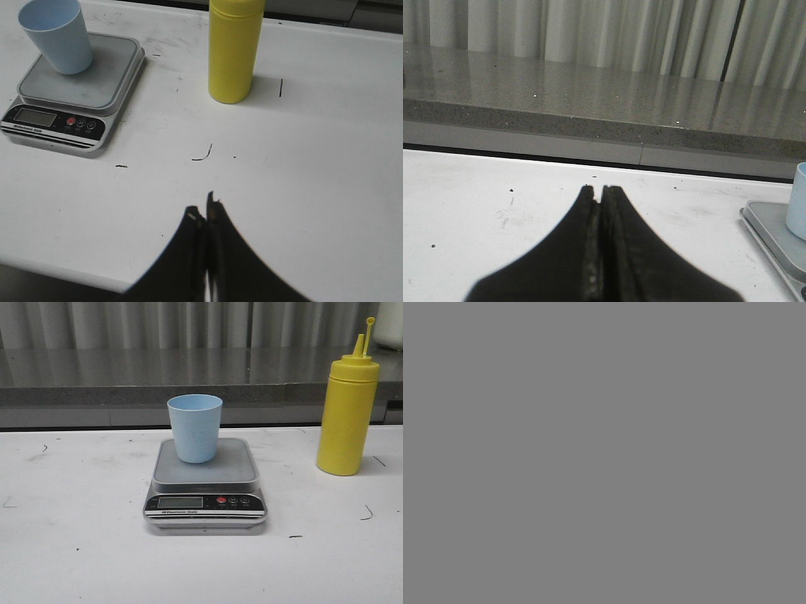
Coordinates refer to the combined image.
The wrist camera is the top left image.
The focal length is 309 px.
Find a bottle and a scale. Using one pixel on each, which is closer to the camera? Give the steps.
Bottle: at (234, 51), depth: about 37.3 cm
Scale: at (72, 95), depth: about 42.2 cm
Depths: 37.3 < 42.2
Closer to the camera: bottle
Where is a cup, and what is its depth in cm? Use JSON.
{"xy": [56, 35], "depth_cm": 37.1}
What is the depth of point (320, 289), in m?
0.321
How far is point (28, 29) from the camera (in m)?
0.364
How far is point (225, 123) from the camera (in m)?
0.439
